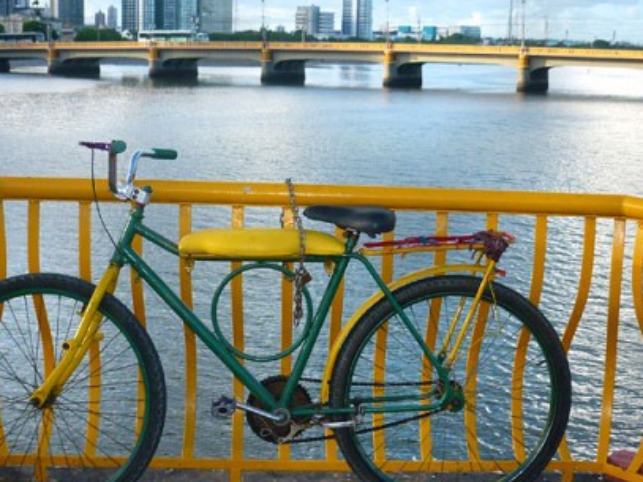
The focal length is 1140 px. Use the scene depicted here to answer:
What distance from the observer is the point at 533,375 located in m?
10.6

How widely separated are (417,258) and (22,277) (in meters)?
14.9

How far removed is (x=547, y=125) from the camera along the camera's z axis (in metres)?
51.6

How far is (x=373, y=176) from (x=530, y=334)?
27.5m

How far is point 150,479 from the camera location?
406cm

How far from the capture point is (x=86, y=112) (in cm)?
5325

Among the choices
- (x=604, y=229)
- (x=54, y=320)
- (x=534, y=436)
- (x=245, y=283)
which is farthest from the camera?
(x=604, y=229)

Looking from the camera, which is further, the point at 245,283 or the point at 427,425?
the point at 245,283

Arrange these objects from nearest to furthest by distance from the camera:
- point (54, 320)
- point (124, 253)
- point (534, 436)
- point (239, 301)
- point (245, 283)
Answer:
point (124, 253), point (239, 301), point (534, 436), point (54, 320), point (245, 283)

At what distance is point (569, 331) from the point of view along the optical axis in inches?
166

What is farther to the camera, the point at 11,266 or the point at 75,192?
the point at 11,266

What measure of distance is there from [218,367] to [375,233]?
9.07 m

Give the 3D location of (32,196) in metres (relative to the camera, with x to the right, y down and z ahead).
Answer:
(-1.00, -0.15, 3.94)

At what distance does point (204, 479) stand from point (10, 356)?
27.9 feet

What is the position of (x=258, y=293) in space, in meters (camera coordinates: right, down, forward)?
(-0.86, 0.71, 15.59)

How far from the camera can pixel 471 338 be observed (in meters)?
3.95

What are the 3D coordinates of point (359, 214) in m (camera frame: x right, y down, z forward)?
(0.12, -0.08, 3.50)

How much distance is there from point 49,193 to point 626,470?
7.45ft

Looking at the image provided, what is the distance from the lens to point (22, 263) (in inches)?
672

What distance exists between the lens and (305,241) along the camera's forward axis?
351cm

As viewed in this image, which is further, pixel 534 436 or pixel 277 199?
pixel 534 436

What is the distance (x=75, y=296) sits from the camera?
358 centimetres

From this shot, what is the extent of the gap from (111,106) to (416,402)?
184 ft
